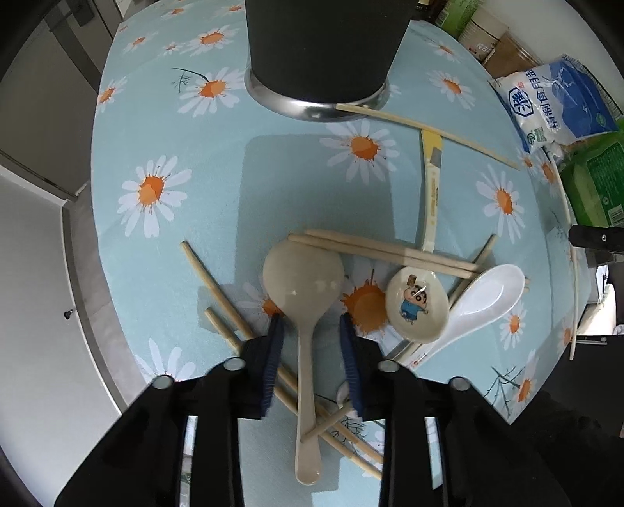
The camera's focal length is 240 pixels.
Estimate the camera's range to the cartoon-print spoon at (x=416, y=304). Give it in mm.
Maybe 132 mm.

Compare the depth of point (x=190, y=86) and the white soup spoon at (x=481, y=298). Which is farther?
The farther one is point (x=190, y=86).

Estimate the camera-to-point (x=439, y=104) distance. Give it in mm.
The depth is 162 mm.

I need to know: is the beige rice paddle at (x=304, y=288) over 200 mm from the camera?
No.

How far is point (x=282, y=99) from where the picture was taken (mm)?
Roughly 140 mm.

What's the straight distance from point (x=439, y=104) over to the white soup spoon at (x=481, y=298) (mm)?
Close to 170 mm.

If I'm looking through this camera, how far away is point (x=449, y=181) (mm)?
The camera is 150 mm from point (x=449, y=181).

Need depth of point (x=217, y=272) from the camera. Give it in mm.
It's 129 mm away.

